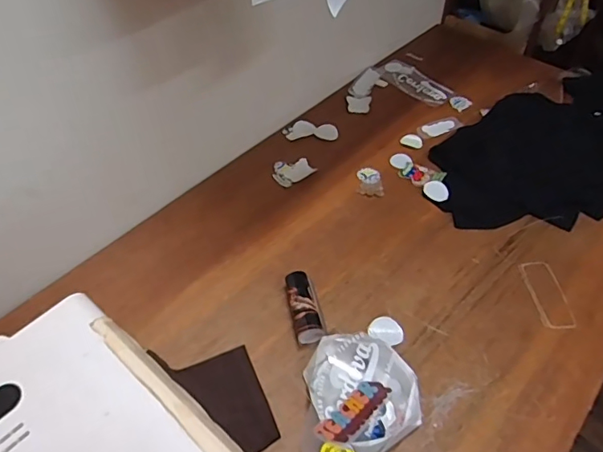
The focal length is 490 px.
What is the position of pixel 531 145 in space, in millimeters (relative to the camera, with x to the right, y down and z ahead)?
(577, -201, 1228)

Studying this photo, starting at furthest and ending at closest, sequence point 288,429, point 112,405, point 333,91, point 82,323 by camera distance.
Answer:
1. point 333,91
2. point 288,429
3. point 82,323
4. point 112,405

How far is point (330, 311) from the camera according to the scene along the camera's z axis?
0.94 meters

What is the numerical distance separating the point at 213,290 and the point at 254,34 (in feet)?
1.85

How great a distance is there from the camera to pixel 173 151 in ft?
3.66

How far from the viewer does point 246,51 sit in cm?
108.7

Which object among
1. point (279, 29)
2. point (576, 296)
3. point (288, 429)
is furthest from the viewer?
point (279, 29)

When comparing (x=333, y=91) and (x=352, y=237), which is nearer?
(x=352, y=237)

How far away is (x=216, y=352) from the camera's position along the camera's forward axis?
89.6 centimetres

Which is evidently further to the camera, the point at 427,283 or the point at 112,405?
the point at 427,283

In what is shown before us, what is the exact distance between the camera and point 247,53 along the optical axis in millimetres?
1093

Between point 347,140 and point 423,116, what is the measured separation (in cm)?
24.1

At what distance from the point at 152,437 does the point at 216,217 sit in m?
0.57

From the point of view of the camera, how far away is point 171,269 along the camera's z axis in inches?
40.55

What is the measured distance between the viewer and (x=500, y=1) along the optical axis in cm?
151.4

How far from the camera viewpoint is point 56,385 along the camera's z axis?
2.195ft

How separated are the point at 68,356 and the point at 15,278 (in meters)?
0.38

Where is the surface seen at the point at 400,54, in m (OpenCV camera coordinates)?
(0.315, -0.550, 1.556)

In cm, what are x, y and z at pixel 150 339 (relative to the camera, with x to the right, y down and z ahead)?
(-28.1, 21.0, 91.2)

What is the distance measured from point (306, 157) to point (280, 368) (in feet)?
1.83

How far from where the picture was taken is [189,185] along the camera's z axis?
1.18m

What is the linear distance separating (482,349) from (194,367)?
0.52 m

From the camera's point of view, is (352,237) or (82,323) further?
(352,237)
